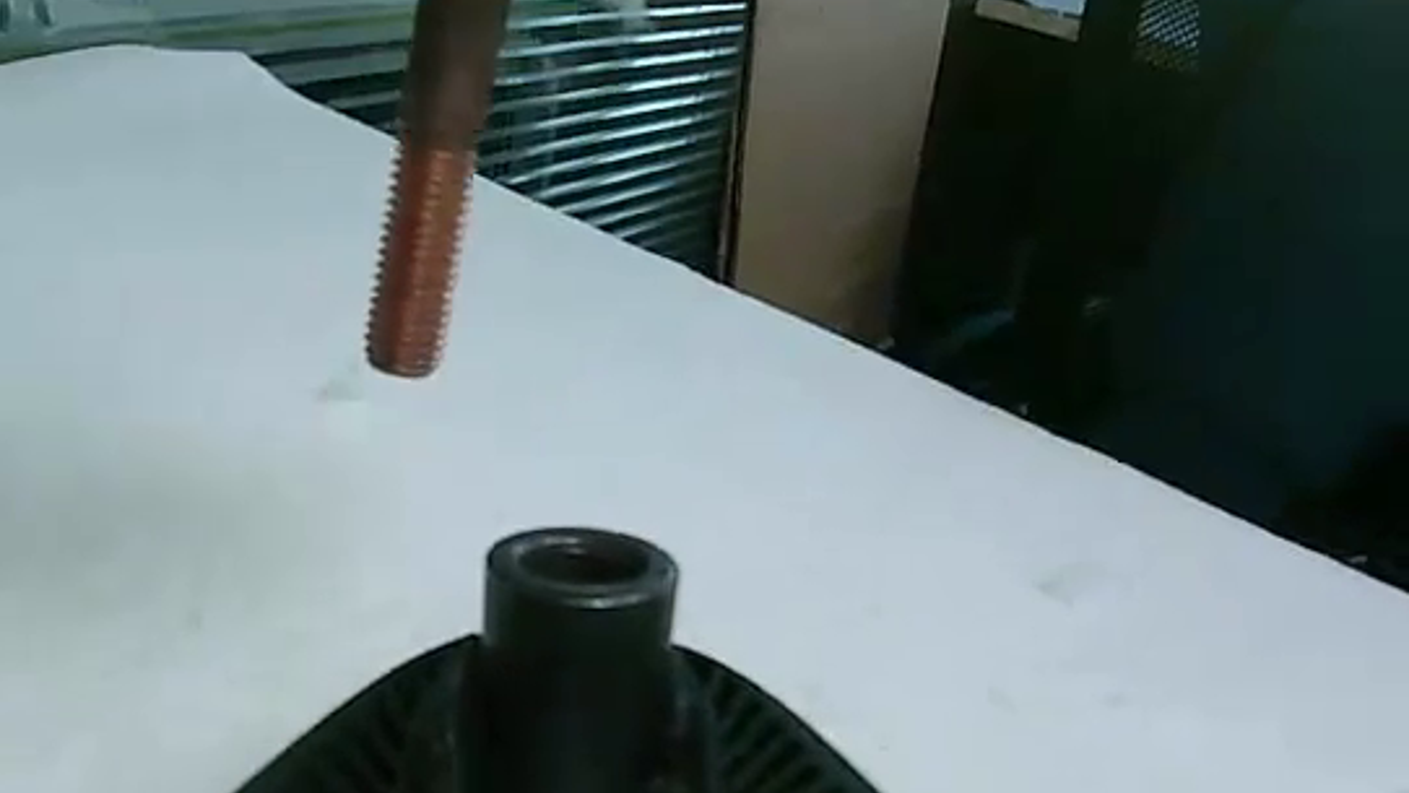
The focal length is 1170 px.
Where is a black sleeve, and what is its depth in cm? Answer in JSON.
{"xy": [581, 721], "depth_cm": 11.8}
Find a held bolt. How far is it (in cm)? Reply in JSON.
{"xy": [427, 170], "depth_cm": 12.2}
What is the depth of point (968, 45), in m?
1.383
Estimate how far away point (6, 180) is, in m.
0.501
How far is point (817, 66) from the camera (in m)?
1.176
